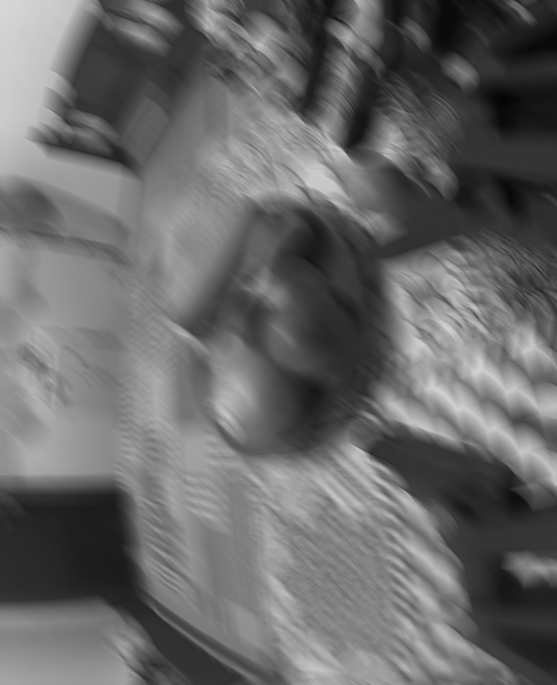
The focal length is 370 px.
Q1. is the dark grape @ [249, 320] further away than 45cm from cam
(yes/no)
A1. No

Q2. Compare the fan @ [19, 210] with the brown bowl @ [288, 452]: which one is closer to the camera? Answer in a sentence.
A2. The brown bowl is closer to the camera.

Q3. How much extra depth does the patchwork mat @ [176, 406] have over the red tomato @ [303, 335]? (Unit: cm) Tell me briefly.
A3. Looks like 68.2cm.

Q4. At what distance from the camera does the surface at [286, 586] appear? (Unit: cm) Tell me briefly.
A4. Maybe 25.8cm.

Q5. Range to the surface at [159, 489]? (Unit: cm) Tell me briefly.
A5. Depth: 92.6cm.

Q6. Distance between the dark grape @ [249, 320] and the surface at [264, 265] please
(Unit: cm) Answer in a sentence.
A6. That's roughly 3.9cm.

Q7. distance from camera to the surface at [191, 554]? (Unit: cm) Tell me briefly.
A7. Maybe 76.4cm.

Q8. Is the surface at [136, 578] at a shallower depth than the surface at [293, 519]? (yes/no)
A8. No

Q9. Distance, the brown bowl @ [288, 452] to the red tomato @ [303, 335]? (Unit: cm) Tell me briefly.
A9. 9.0cm or so.

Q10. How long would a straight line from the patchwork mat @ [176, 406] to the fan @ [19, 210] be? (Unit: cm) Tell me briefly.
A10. ~139.1cm

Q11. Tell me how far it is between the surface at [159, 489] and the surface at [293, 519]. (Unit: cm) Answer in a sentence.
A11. They're about 79.5cm apart.

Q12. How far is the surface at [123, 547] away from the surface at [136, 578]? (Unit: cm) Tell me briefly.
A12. 27.5cm

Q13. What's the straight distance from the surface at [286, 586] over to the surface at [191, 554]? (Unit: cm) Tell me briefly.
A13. 62.8cm

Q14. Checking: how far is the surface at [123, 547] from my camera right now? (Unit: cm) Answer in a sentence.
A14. It's 222.1cm away.

